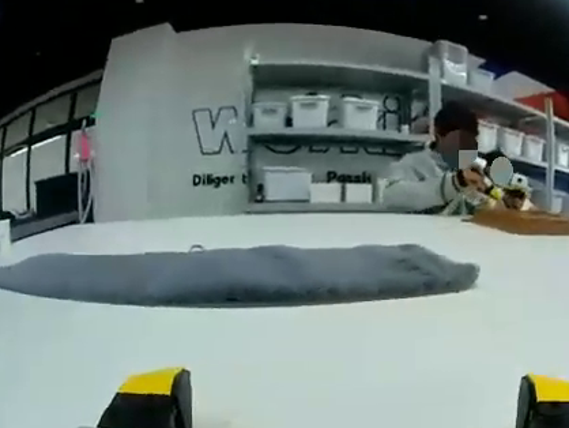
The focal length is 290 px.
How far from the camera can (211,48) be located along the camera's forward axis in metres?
2.572

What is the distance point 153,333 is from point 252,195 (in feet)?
8.172

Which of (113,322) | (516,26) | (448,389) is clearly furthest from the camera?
(516,26)

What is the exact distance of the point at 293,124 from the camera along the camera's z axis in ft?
6.773

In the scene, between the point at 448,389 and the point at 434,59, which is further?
the point at 434,59

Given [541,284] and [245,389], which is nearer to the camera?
[245,389]

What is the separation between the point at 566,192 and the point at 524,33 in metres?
2.300

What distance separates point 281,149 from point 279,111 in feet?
1.717

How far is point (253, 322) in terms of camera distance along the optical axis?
229mm

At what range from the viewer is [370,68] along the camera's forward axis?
1998 millimetres

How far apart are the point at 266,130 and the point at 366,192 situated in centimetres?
99.0

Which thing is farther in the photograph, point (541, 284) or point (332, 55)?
point (332, 55)

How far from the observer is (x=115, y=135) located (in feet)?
8.299

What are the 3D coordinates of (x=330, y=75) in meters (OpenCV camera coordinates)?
(0.330, -1.179, 2.231)

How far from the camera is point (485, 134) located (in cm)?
209.6

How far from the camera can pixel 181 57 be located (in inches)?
100.61

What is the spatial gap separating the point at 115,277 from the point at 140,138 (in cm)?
275.3

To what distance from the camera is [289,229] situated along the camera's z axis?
692 millimetres

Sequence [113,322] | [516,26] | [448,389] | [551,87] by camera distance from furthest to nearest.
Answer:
[551,87] > [516,26] > [113,322] > [448,389]

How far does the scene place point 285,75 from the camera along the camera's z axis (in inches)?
89.38

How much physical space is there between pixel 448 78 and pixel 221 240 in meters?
2.442

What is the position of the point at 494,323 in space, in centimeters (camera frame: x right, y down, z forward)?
(17.5, 9.1, 18.3)

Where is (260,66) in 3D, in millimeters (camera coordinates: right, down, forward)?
(-234, -1144, 2037)
